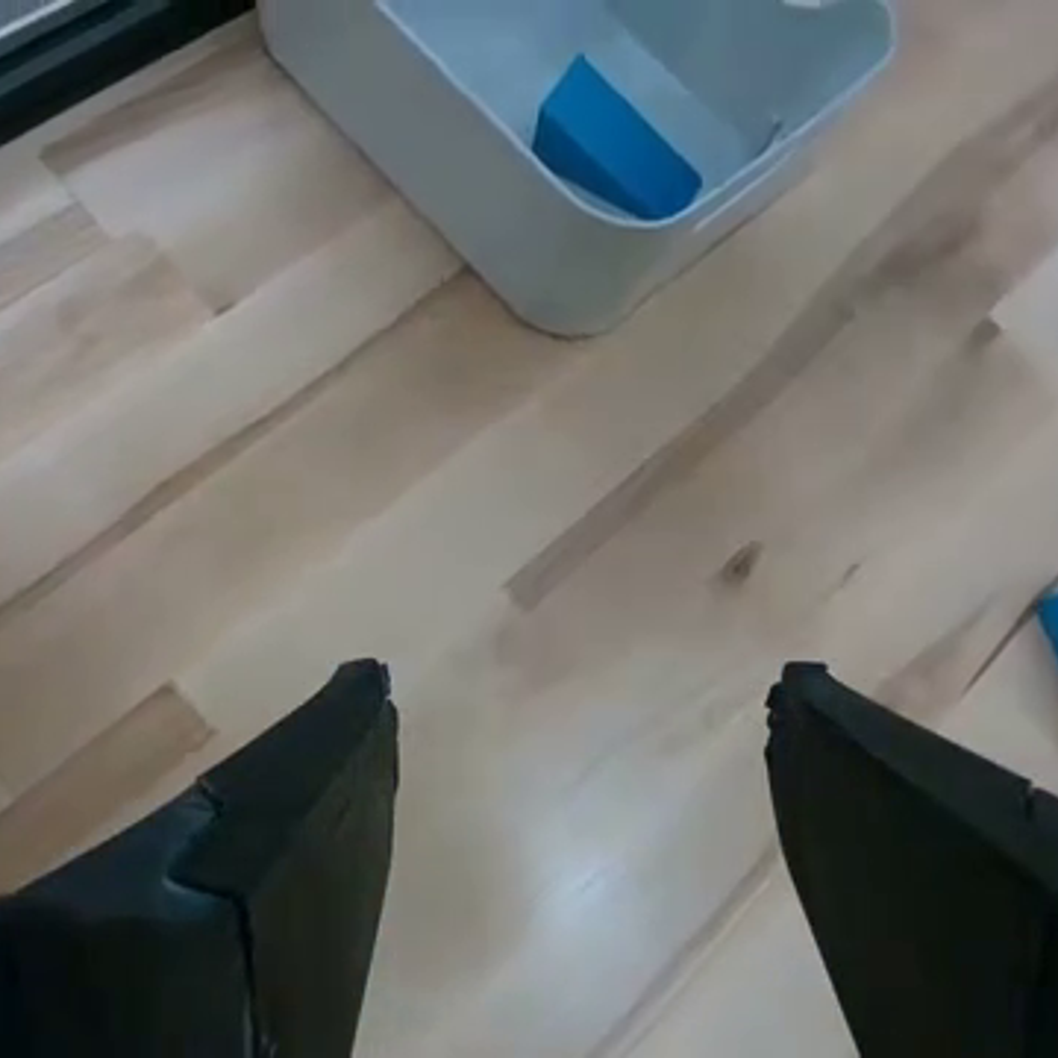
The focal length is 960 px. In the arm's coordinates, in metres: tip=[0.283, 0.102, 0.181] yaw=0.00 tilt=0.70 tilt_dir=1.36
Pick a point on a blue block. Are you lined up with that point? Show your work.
Blue block: at (615, 145)
Where the gripper would land if lowered straight down: (425, 805)
Error right in the image ~ 0.061 m
Error up in the image ~ 0.226 m
Image right, in the arm's axes = (cos(yaw), sin(yaw)) = (cos(0.00), sin(0.00)) = (1.000, 0.000)
Image up, in the arm's axes = (-sin(yaw), cos(yaw)) = (0.000, 1.000)
Move = error right * image right + error up * image up = 0.061 * (1.000, 0.000) + 0.226 * (0.000, 1.000) = (0.061, 0.226) m
New position = tip + move = (0.283, 0.102) + (0.061, 0.226) = (0.344, 0.328) m
Length of the move = sqrt(0.061**2 + 0.226**2) = 0.234 m
Lined up (within 0.02 m)? 0.234 >= 0.02, so no
